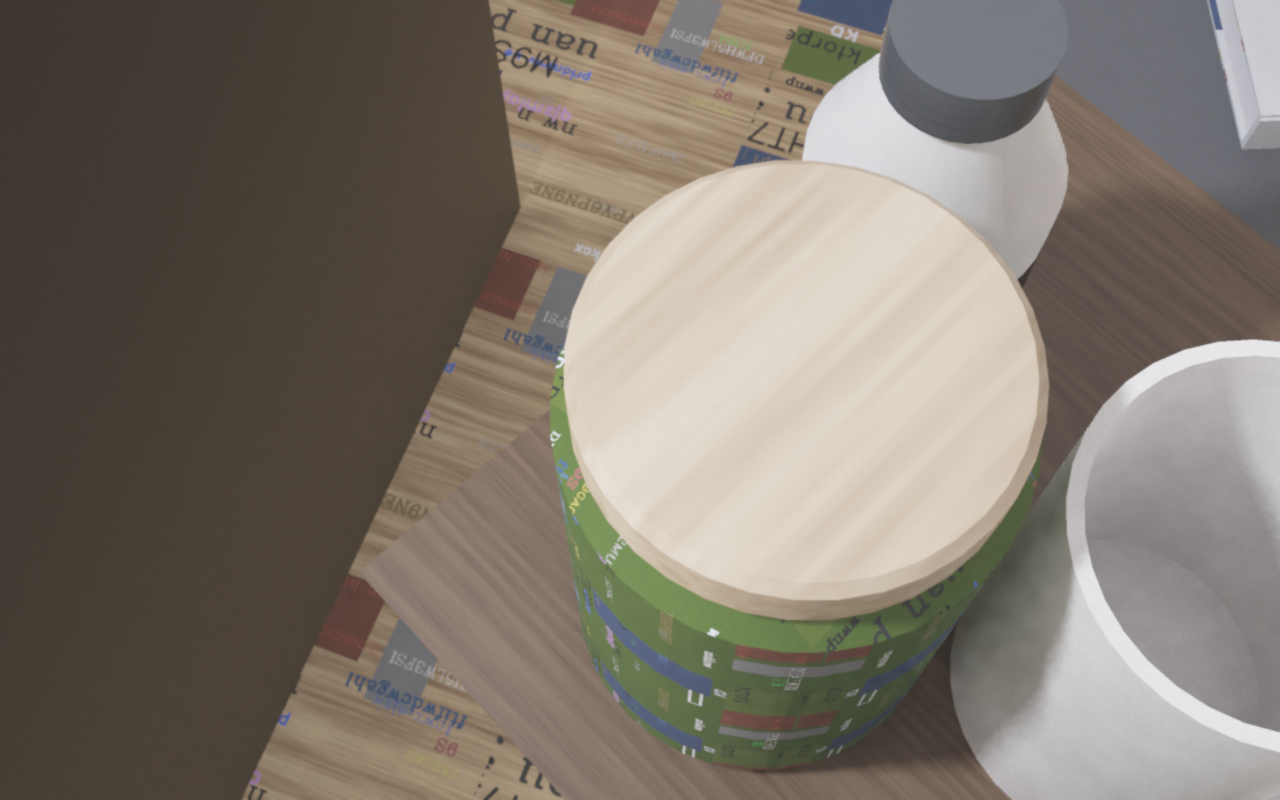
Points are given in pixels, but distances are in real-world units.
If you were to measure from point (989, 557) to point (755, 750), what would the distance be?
0.298ft

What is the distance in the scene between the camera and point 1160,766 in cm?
26.2

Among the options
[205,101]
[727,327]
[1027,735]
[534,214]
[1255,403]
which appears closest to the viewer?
[727,327]

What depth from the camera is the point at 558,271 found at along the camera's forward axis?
1318 millimetres

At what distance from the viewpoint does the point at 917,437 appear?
0.23 metres

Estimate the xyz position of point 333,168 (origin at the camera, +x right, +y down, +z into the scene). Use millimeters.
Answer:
(-186, -141, 910)

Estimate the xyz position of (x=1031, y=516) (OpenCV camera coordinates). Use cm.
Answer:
(7.4, 2.2, 28.4)

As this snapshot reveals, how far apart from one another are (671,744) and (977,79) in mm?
160

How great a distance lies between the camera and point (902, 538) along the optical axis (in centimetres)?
22.1

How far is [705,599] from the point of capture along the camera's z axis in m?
0.23

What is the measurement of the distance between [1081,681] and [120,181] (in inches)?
21.50

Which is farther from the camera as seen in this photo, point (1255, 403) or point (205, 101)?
point (205, 101)

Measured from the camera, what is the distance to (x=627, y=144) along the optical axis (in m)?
1.37

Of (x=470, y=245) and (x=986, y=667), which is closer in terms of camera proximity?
(x=986, y=667)

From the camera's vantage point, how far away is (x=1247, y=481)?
30.4 cm

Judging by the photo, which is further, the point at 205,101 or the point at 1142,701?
the point at 205,101

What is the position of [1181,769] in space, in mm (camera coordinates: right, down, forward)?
(93, 64, 258)

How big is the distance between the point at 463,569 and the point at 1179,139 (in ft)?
0.73

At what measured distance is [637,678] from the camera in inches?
11.56

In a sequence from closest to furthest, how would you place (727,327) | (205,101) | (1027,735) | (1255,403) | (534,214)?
(727,327)
(1255,403)
(1027,735)
(205,101)
(534,214)

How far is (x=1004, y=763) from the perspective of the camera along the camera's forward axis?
12.64 inches

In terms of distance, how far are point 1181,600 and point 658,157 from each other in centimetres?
105.7

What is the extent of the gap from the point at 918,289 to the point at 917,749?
140 millimetres
